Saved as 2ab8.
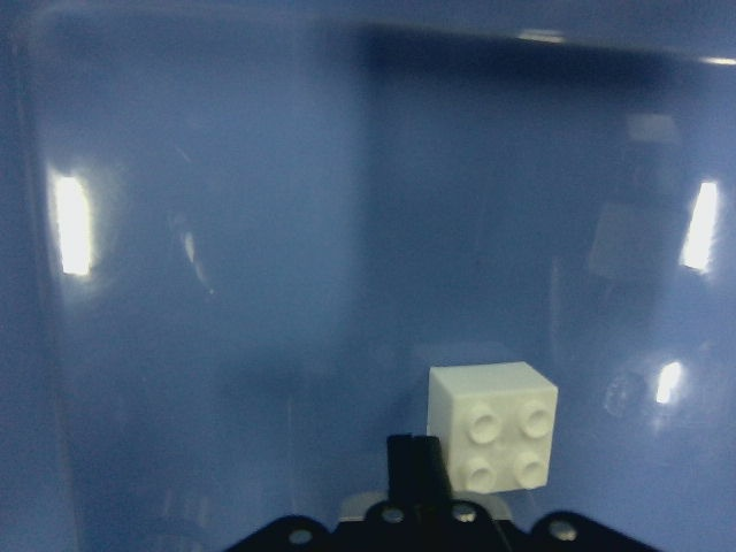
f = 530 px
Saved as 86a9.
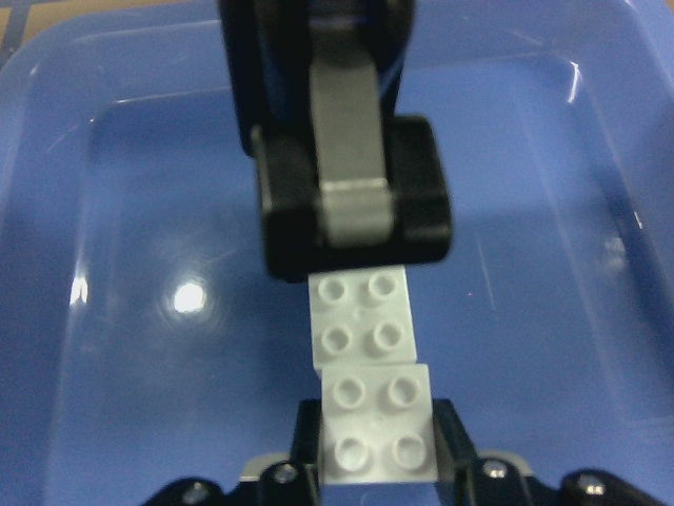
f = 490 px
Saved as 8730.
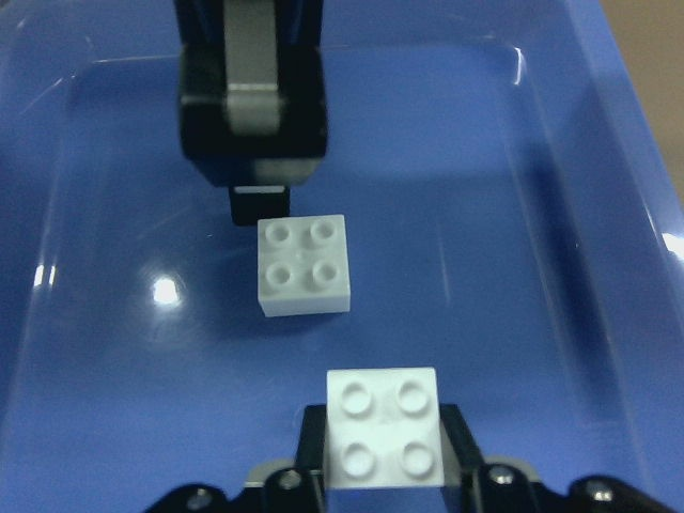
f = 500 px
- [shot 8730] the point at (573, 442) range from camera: 17.1 centimetres.
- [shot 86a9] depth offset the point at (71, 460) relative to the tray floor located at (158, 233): -3.3 centimetres.
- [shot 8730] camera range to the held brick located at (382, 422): 13.7 centimetres.
